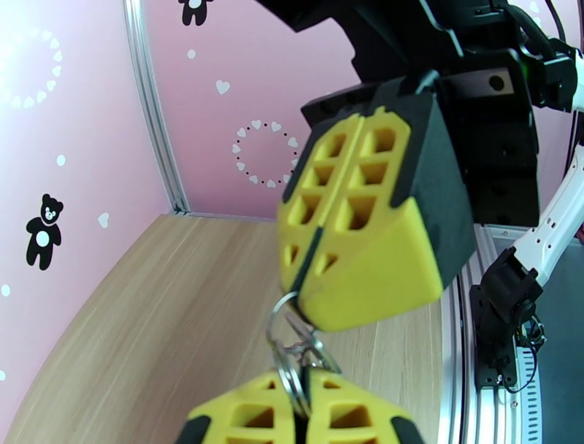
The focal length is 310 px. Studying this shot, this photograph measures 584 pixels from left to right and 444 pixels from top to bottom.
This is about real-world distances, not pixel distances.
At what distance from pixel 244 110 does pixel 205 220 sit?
11.04 inches

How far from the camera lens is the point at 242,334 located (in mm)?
454

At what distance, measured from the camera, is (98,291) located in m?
0.557

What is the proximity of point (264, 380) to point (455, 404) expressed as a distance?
38.0 cm

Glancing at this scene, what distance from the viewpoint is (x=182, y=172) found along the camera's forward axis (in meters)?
0.794

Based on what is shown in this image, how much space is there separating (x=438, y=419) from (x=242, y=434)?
365 mm

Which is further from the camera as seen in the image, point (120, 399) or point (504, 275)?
point (120, 399)

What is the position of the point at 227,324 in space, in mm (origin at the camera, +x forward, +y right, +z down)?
(474, -117, 157)

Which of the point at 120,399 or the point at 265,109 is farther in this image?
the point at 265,109

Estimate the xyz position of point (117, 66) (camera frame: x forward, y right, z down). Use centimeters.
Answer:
(55.8, -44.4, -39.4)

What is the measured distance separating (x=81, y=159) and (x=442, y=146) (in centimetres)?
68.9

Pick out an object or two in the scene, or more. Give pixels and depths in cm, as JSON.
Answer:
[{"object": "wooden bench", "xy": [183, 307], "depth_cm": 51.0}]

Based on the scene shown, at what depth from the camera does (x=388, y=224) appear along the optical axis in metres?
0.067

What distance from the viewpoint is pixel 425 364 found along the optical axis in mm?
369

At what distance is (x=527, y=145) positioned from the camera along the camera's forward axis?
82 mm

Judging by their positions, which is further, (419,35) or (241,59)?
(241,59)

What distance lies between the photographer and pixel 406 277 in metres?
0.074

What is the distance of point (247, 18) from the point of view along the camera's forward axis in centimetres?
50.7
